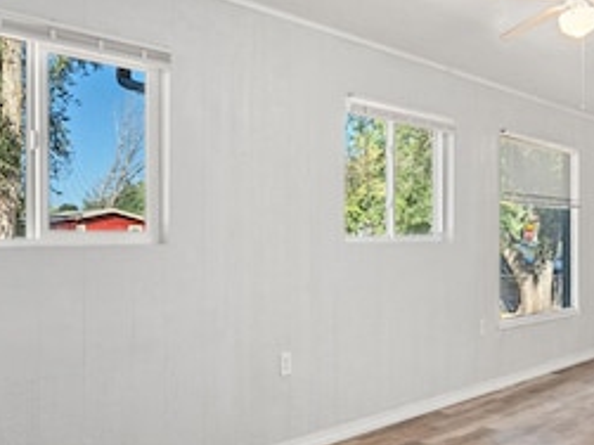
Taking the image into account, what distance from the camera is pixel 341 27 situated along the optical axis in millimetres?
4253

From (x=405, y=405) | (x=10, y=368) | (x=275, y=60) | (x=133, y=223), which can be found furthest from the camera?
(x=405, y=405)

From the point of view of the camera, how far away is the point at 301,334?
4049 millimetres

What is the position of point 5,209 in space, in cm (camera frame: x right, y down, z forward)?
(-119, -5, 292)

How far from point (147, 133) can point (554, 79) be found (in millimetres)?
3580

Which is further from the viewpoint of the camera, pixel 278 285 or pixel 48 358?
pixel 278 285

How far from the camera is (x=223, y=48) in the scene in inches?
145

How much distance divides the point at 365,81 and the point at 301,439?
2.25 meters

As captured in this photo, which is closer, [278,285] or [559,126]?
[278,285]

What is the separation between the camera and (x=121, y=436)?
3.19m

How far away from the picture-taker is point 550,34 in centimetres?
442

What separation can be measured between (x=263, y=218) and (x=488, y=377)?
9.00ft

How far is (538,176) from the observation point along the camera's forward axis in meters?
6.39

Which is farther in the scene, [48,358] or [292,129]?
[292,129]

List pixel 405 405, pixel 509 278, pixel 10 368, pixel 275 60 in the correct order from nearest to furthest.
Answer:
pixel 10 368 < pixel 275 60 < pixel 405 405 < pixel 509 278

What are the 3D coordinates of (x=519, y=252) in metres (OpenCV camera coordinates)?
(1.96, 0.26, 6.18)

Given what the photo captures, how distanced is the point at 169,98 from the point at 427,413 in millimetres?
2856

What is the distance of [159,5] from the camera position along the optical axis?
341cm

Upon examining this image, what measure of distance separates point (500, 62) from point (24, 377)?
12.6 ft

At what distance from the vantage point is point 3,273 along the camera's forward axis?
2841 mm

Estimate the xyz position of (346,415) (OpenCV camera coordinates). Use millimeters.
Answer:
(309, 1193, 4333)

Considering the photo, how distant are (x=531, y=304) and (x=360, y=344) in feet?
8.41

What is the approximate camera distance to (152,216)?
11.2ft
